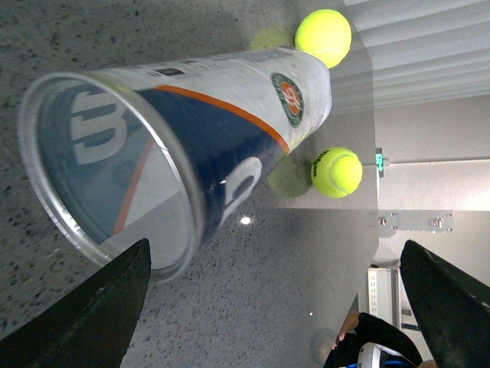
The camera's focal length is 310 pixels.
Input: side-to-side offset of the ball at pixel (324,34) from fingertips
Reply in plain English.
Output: Centering the tool tip on the ball at pixel (324,34) calls for a sideways translation of 0.08 m right.
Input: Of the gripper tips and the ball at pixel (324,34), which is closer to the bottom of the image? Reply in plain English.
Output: The gripper tips are closer to the bottom edge than the ball at pixel (324,34).
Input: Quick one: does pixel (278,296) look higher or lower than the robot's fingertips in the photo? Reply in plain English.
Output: In the photo, pixel (278,296) appears lower than the robot's fingertips.
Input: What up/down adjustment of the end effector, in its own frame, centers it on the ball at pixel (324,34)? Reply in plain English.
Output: The gripper's vertical error to the ball at pixel (324,34), expressed in its own frame, is 0.05 m up.
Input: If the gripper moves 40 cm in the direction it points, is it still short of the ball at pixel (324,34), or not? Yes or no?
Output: no
